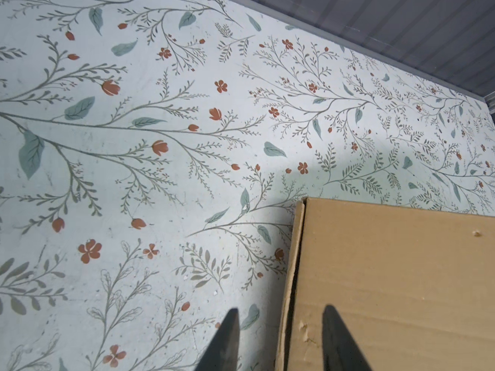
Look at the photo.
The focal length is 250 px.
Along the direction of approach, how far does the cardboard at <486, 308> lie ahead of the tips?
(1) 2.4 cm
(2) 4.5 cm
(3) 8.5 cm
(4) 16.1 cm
(3)
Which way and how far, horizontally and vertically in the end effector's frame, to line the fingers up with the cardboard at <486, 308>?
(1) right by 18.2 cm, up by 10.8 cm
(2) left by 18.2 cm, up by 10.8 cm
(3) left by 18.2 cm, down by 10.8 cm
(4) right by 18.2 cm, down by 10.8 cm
(4)
